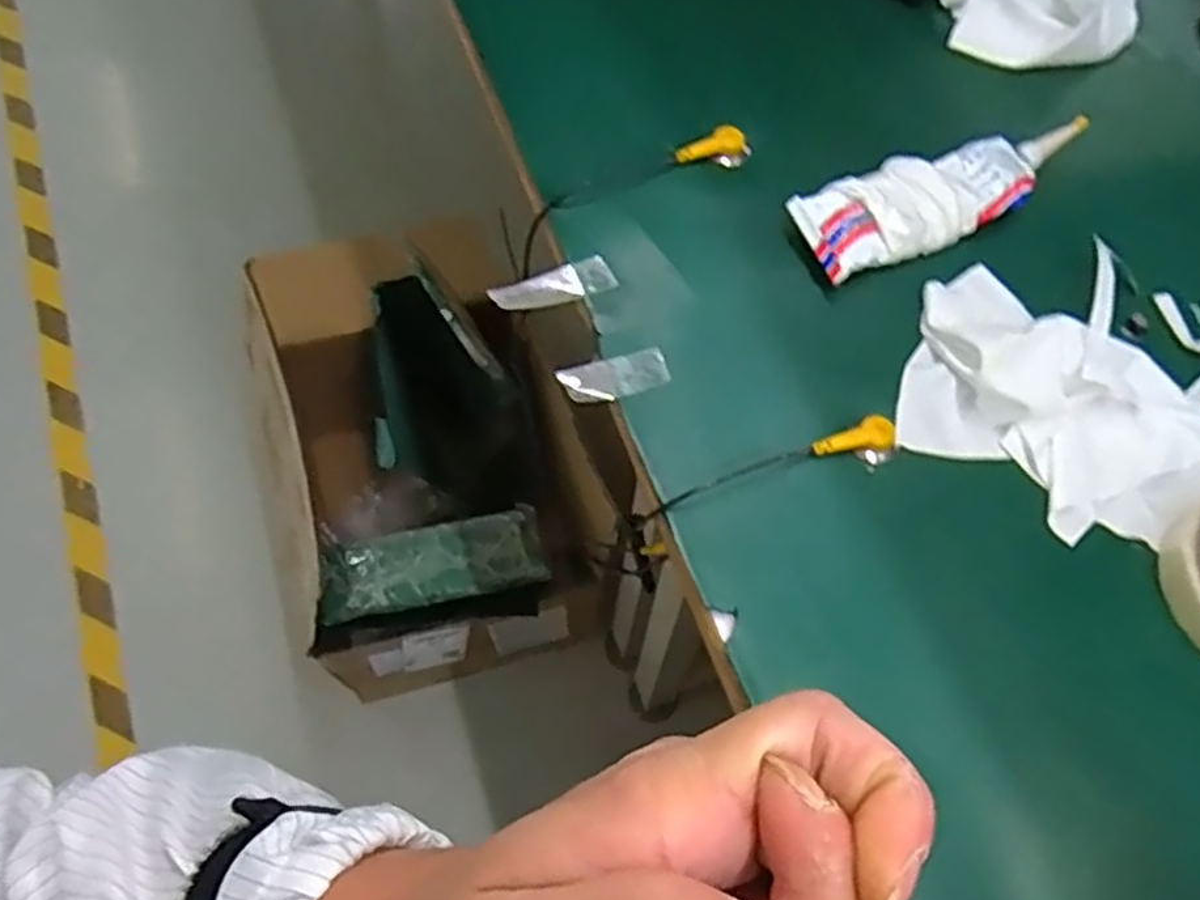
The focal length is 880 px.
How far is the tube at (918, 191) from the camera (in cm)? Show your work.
Endpoints: (794, 227), (1087, 126)
Real size ≈ 16.5 cm
Size in the image = √((1087 - 794)² + (227 - 126)²) = 310 px
Depth = focal length · real size / size in the image = 880 · 16.5 / 310 = 46.8 cm
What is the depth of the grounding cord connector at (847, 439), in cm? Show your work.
Endpoints: (810, 446), (895, 439)
Real size ≈ 4.1 cm
Size in the image = √((895 - 810)² + (446 - 439)²) = 85 px
Depth = focal length · real size / size in the image = 880 · 4.1 / 85 = 42.4 cm
